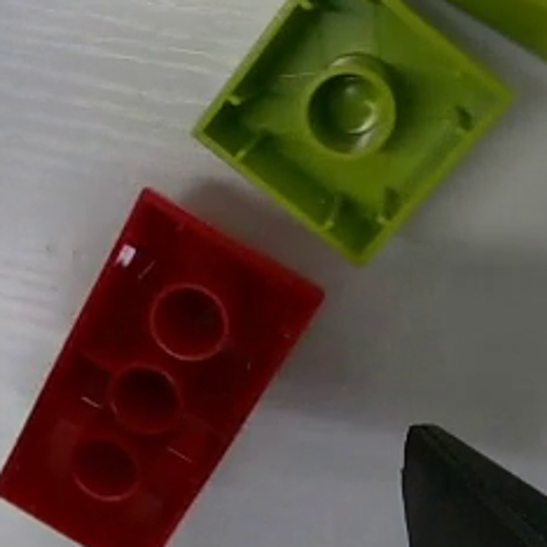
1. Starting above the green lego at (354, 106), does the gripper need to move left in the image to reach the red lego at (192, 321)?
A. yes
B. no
A.
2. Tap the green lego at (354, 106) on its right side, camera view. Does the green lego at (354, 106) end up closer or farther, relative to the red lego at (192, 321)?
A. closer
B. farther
A.
